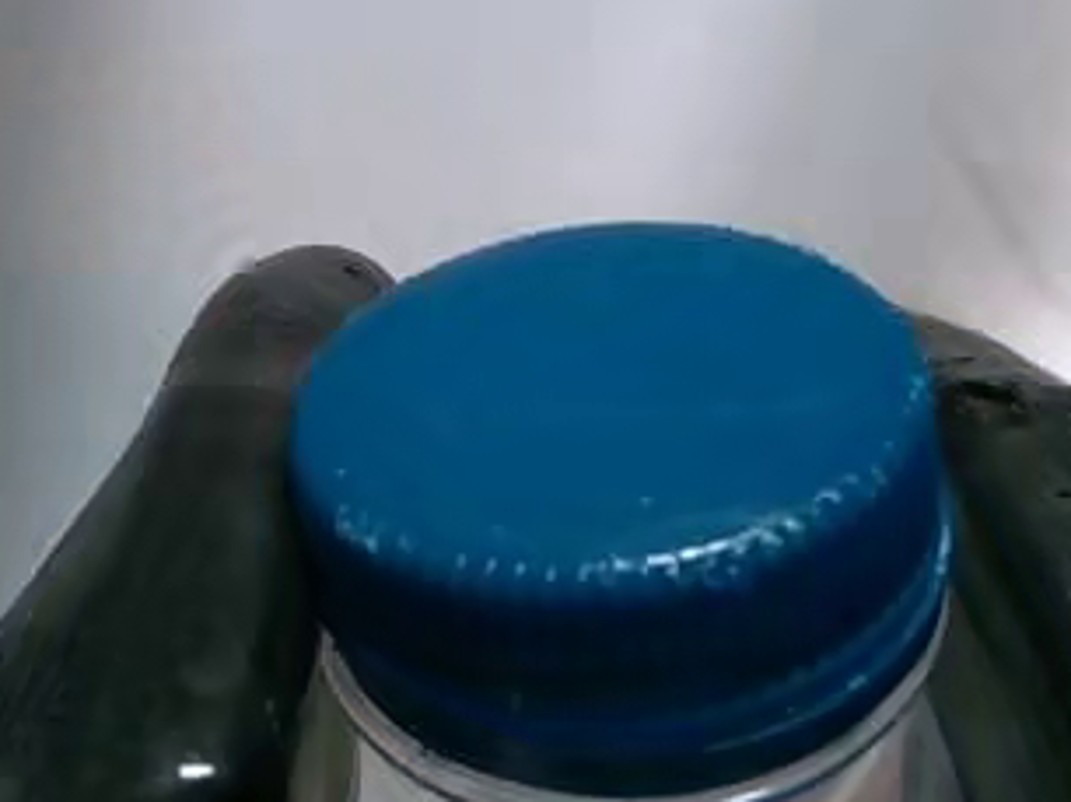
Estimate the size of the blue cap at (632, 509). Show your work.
Physical size ≈ 2.9 cm
Endpoints: (312, 557), (939, 465)
Size in the image = √((939 - 312)² + (557 - 465)²) = 634 px
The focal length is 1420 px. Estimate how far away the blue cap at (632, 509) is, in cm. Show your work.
Distance = focal length × physical size / size in the image = 1420 × 2.9 / 634 = 6.5 cm
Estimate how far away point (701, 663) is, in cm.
6.0
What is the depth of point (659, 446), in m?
0.07
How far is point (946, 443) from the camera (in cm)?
7.1
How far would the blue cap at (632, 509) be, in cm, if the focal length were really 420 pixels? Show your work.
Distance = focal length × physical size / size in the image = 420 × 2.9 / 634 = 1.9 cm
